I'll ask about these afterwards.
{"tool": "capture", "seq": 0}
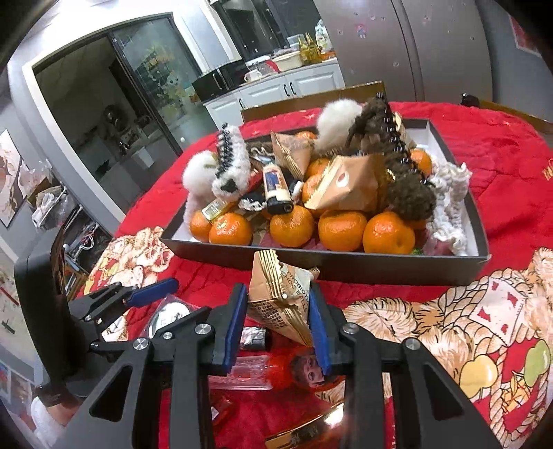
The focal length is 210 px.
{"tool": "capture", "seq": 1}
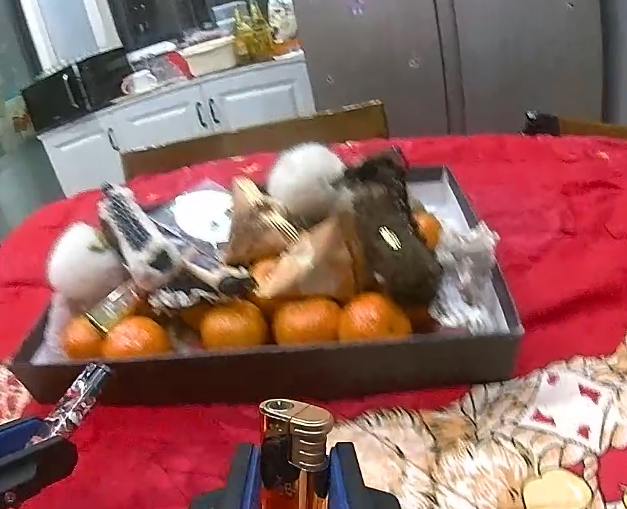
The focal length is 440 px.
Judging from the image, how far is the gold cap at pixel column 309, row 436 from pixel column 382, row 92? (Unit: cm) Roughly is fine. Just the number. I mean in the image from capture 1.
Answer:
122
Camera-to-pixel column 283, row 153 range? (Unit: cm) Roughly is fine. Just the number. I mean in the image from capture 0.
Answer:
19
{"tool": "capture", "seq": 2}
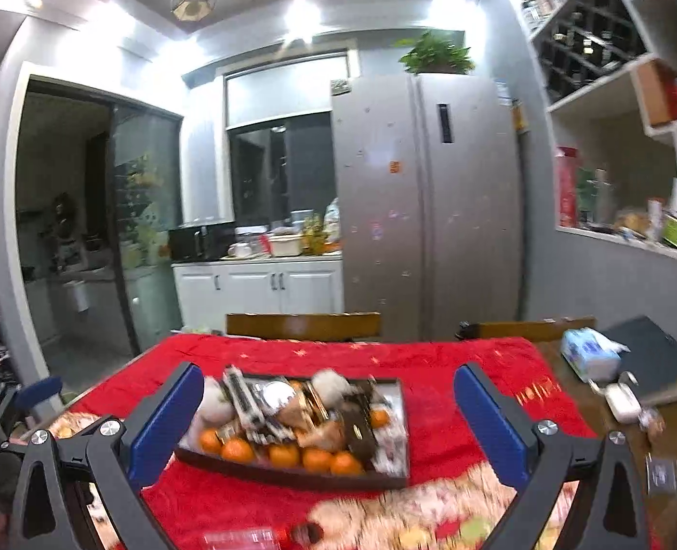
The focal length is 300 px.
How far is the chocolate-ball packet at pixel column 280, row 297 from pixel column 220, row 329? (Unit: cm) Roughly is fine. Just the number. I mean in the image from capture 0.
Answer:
3
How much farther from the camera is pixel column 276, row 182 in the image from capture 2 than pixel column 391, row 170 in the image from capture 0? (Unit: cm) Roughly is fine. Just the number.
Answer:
210
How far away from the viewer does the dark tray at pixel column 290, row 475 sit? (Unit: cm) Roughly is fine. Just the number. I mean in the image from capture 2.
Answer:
28
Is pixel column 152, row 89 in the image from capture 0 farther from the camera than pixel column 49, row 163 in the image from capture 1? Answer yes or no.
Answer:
No
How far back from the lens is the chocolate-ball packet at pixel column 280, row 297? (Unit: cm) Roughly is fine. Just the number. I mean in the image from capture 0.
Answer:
10
